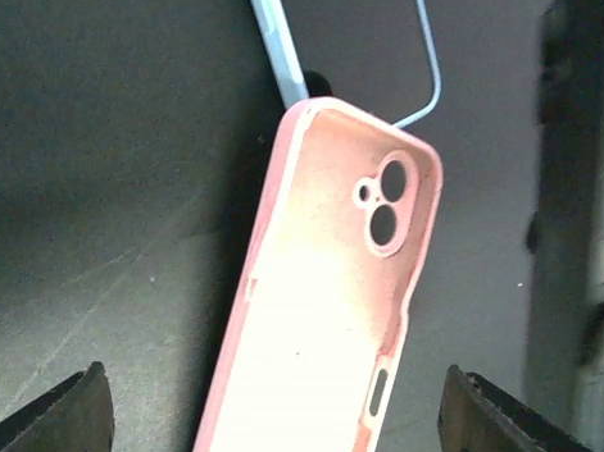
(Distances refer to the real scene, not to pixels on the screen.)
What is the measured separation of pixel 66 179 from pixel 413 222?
13.0 centimetres

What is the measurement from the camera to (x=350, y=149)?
180 millimetres

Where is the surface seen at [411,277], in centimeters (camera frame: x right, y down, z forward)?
(4.3, 2.0, 20.1)

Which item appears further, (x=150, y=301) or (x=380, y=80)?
(x=380, y=80)

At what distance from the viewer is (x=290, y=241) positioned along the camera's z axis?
6.66 inches

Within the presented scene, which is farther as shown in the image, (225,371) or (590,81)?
(225,371)

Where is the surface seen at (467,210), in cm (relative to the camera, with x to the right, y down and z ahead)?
(8.0, -0.8, 25.1)

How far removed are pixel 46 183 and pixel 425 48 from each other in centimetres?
16.8

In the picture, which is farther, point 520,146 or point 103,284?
point 520,146

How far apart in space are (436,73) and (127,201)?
0.500 ft

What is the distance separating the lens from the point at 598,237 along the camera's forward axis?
0.111 metres

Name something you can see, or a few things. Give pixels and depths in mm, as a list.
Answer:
- light blue-rimmed case [422, 42]: 224 mm
- pink case [323, 336]: 184 mm

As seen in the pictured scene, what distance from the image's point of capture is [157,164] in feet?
0.493

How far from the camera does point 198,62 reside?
0.157m

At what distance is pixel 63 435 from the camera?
73 millimetres

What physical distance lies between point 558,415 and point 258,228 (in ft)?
0.309

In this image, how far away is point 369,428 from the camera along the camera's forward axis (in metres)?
0.200

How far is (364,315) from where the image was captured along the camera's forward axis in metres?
0.196
